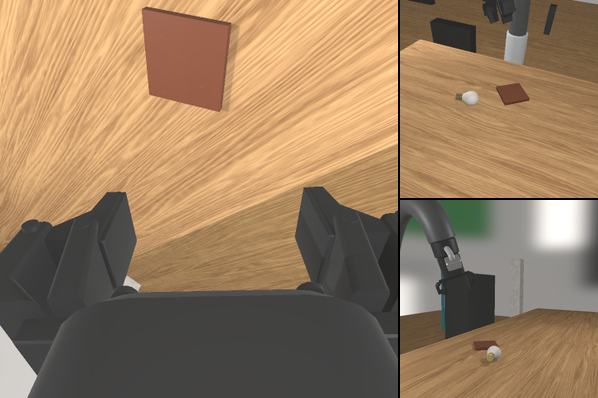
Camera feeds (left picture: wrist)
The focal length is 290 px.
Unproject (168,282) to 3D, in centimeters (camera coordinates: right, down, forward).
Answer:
(-23.8, 66.0, 227.7)

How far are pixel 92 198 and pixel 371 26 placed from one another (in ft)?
1.313

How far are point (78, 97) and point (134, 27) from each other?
0.113m

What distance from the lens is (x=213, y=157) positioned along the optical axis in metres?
0.306

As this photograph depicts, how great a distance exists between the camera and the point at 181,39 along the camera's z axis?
22.5 cm

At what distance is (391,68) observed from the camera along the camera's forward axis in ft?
0.635

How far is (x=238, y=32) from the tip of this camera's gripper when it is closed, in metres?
0.170

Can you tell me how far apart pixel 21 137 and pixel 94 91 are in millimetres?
173

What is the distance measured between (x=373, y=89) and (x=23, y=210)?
60.4 centimetres

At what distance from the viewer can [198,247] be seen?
69.49 inches

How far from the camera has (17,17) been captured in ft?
0.898

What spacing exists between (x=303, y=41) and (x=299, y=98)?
4.2 centimetres

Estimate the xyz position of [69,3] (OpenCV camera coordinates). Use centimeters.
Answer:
(-10.9, -16.4, 24.6)

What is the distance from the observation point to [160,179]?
0.363m

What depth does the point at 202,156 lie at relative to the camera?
311 mm

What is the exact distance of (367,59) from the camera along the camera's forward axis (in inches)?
7.68

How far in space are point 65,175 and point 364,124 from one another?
15.39 inches

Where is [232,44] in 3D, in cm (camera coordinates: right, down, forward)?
(2.6, -11.9, 22.1)

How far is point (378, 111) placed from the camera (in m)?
0.216
